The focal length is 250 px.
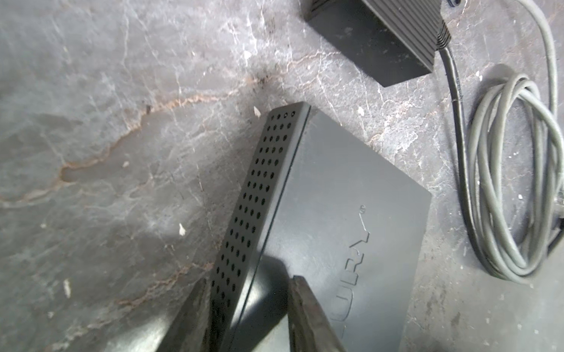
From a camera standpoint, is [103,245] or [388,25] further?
[388,25]

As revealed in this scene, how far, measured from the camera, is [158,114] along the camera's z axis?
0.296 ft

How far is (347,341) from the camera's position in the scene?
120 millimetres

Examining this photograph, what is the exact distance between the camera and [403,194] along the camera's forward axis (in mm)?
139

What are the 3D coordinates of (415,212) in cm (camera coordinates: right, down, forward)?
(6.9, 1.7, 14.6)

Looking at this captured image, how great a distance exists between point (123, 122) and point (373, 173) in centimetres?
10.7

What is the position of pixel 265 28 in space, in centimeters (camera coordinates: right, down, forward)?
(-0.8, -6.5, 11.5)

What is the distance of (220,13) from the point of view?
0.101 meters

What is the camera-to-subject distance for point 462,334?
24.8cm

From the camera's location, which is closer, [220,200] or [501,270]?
[220,200]

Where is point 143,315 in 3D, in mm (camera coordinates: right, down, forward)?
(-52, 49, 94)

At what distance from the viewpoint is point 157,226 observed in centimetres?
9.4

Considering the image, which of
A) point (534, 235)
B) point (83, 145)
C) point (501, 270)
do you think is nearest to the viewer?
point (83, 145)

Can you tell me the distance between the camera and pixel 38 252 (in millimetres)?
73

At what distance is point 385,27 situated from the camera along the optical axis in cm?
11.7

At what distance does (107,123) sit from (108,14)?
0.036 metres

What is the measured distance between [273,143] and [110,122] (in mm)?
62

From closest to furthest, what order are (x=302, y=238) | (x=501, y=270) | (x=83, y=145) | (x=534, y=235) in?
(x=83, y=145), (x=302, y=238), (x=501, y=270), (x=534, y=235)

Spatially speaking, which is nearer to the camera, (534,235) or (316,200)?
(316,200)

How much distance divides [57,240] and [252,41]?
10.4cm

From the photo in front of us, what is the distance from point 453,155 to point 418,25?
13.0 cm

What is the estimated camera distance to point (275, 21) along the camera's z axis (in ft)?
0.386

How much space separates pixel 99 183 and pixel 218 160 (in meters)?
0.045
